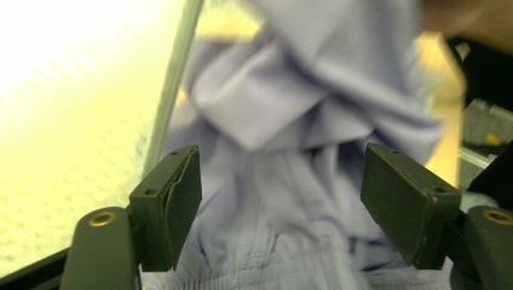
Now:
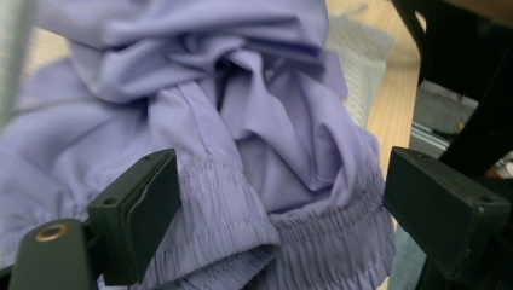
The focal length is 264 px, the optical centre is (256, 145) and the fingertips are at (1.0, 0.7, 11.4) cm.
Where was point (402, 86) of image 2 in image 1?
[447, 123]
